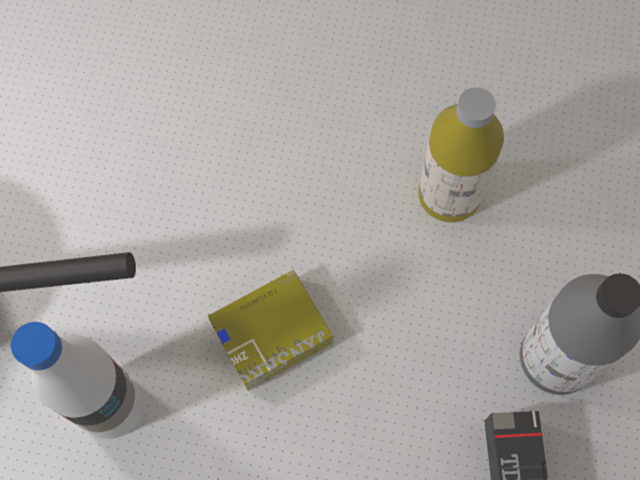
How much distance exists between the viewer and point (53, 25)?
97.2 centimetres

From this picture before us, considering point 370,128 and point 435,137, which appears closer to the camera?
point 435,137

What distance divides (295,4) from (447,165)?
0.306 m

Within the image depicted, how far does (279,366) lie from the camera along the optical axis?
2.666 ft

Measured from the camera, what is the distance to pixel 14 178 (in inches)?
35.79

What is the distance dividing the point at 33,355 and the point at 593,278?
1.368 feet

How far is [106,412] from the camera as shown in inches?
28.78

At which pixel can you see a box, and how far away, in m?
(270, 329), 0.822 m

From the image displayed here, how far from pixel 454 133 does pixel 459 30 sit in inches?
9.88

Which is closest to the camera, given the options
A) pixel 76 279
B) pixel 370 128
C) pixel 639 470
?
pixel 76 279

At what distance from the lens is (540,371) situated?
2.595ft

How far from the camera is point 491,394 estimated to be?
0.827m

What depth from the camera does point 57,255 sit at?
87.9cm

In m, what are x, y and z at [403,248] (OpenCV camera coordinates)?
(0.081, 0.008, 0.878)

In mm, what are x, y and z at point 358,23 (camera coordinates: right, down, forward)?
(41, -230, 968)

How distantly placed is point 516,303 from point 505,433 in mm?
136

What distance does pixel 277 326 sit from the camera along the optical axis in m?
0.823

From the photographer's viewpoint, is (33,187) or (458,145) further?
(33,187)
